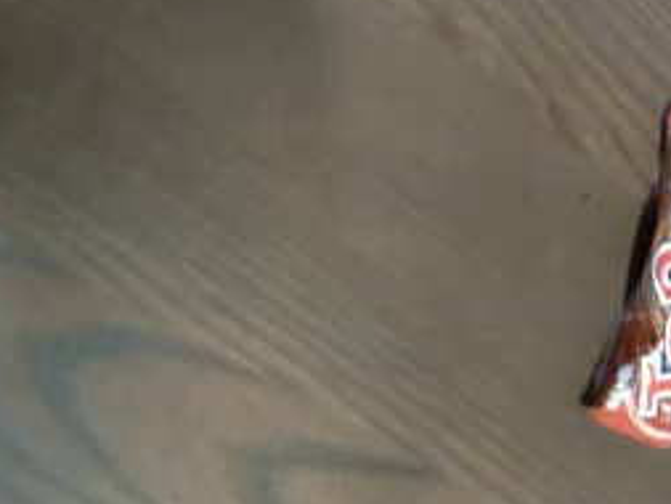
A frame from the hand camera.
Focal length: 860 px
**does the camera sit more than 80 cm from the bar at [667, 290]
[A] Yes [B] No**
B

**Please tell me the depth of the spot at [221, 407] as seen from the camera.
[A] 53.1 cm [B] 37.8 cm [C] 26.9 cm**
B

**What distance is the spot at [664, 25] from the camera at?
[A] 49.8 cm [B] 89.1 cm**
A

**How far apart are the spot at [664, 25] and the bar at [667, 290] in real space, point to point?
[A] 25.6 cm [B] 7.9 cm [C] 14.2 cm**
C

